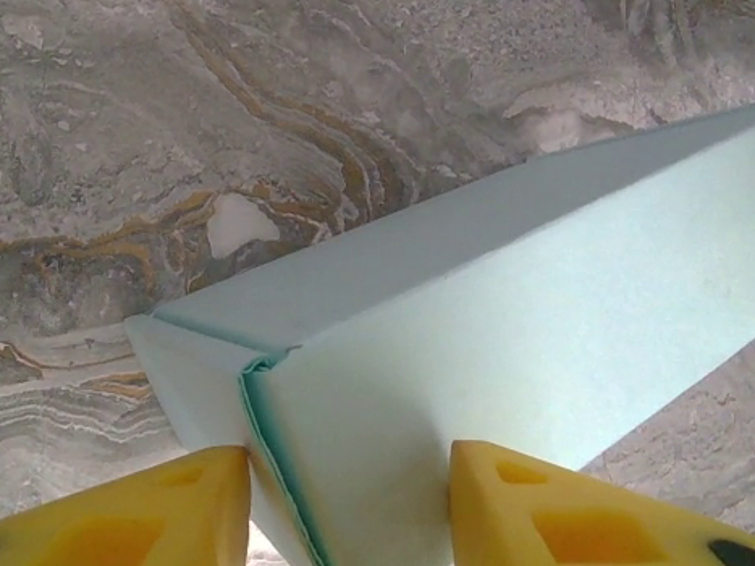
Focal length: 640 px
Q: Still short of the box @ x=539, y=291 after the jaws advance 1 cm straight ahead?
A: yes
